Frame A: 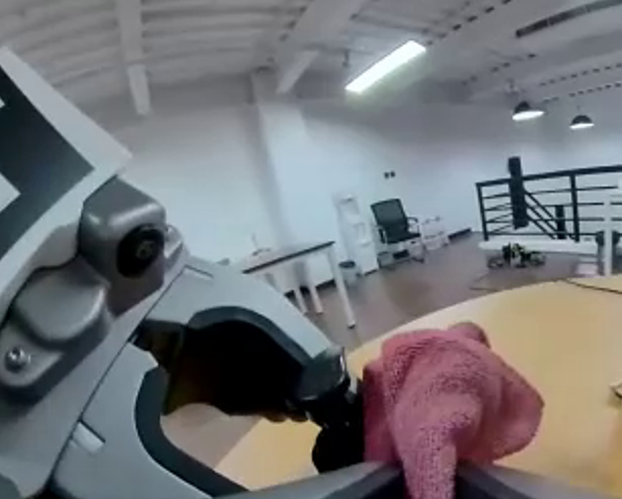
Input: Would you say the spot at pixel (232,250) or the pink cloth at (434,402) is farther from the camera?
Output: The spot at pixel (232,250).
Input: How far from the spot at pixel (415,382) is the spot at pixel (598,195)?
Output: 400 centimeters.
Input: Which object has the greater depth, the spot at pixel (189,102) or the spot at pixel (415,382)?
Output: The spot at pixel (189,102).
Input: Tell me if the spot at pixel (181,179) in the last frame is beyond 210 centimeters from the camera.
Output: Yes.
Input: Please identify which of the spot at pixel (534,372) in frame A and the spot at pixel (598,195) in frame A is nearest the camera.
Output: The spot at pixel (534,372) in frame A.
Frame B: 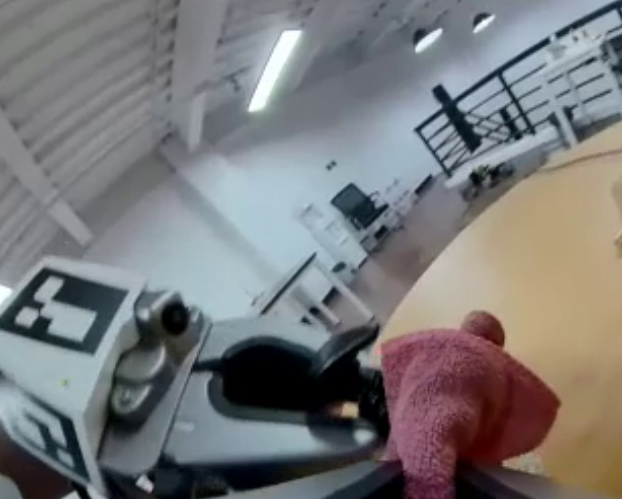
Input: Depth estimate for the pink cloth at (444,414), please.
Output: 8 centimeters.
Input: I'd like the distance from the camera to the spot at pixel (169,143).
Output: 399 centimeters.
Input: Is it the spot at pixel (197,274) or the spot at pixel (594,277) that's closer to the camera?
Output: The spot at pixel (594,277).
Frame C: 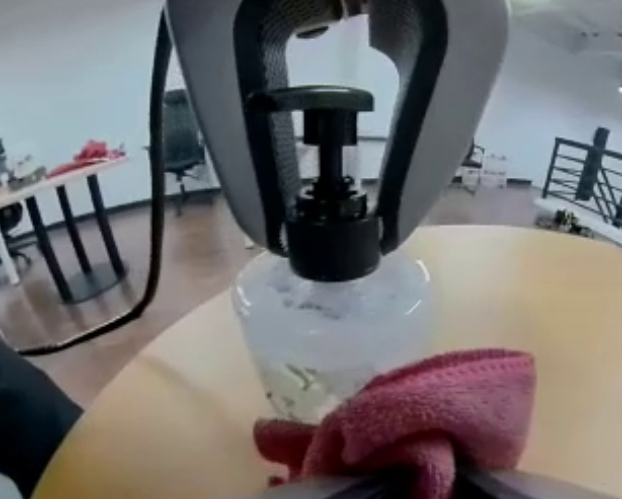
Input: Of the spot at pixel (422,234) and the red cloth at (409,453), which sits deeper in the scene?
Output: The spot at pixel (422,234).
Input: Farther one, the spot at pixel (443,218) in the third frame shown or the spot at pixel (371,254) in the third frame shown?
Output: The spot at pixel (443,218) in the third frame shown.
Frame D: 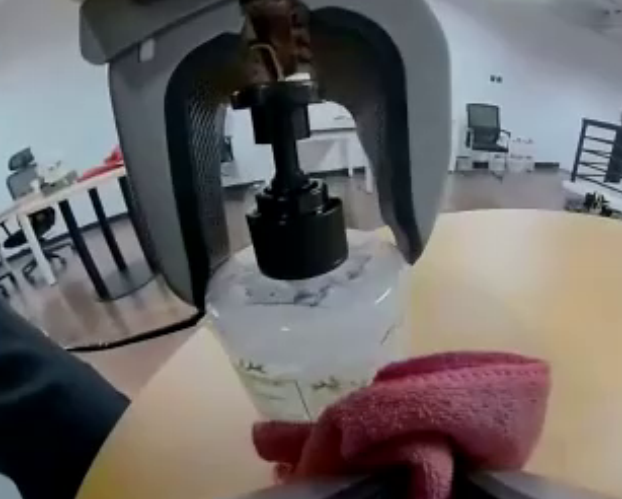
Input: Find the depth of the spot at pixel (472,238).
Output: 37 centimeters.
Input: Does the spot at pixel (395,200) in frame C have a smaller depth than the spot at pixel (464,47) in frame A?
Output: Yes.
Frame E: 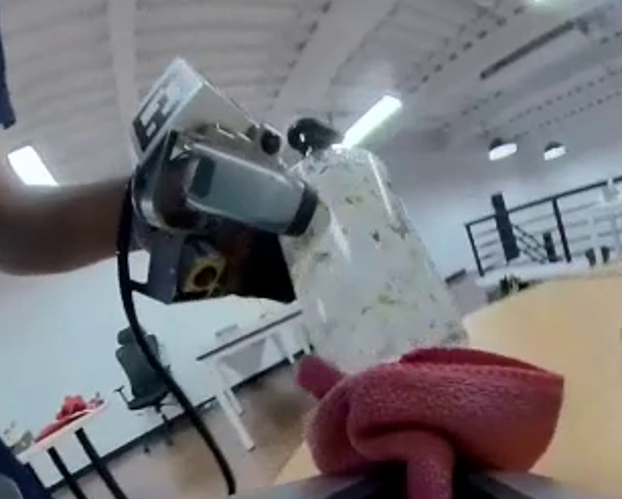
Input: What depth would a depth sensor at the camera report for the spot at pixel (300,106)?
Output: 318 centimeters.
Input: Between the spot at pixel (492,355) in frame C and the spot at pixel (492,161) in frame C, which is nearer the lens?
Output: The spot at pixel (492,355) in frame C.
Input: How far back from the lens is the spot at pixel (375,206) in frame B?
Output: 432 centimeters.
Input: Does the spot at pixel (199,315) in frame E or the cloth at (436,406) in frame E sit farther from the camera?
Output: The spot at pixel (199,315) in frame E.
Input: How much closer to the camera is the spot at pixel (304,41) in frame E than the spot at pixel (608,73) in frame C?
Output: 41 centimeters.
